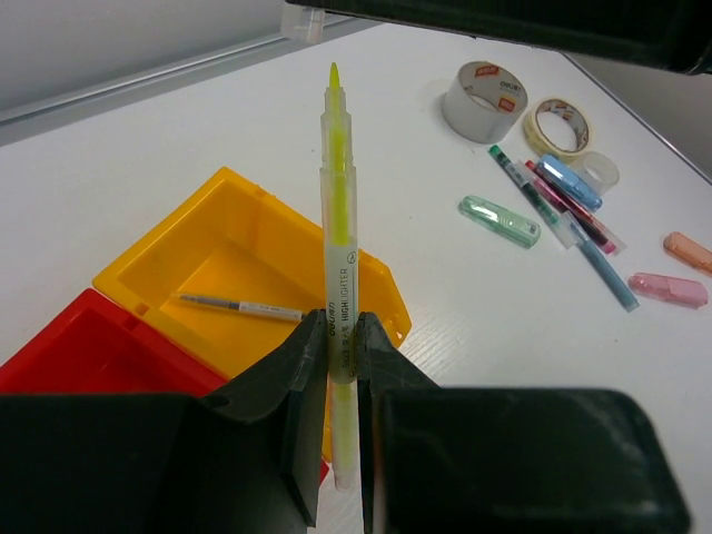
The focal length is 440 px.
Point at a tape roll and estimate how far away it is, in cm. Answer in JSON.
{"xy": [483, 88], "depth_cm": 51.3}
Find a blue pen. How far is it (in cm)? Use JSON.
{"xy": [586, 247], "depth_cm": 44.9}
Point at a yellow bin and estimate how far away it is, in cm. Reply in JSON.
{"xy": [234, 244], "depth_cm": 36.0}
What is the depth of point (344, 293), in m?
0.122
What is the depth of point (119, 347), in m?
0.277
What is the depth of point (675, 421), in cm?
38.8
